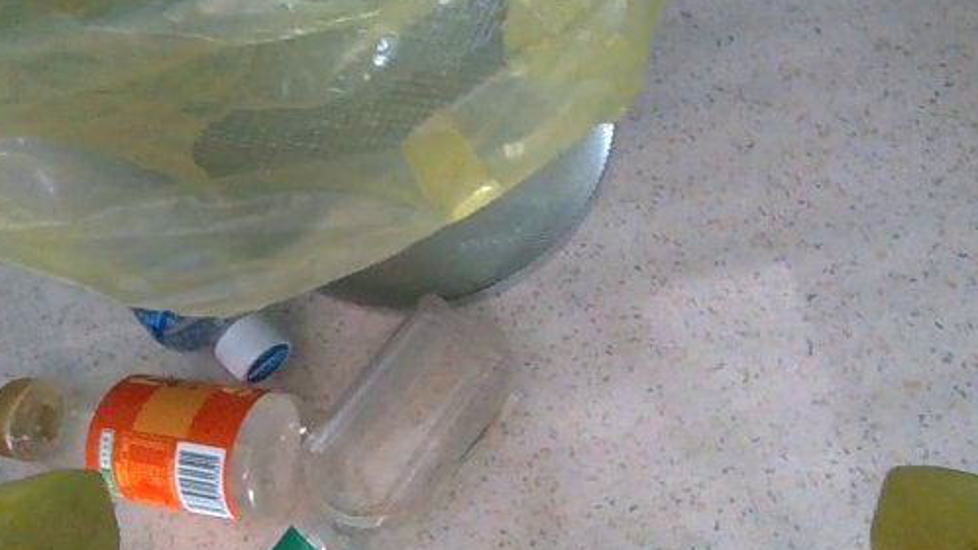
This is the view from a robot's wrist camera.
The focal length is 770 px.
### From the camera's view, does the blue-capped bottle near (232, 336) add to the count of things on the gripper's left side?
Yes.

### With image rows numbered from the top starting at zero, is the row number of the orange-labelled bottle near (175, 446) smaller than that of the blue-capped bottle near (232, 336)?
No.

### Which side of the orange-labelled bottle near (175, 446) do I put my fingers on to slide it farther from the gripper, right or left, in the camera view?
Right.

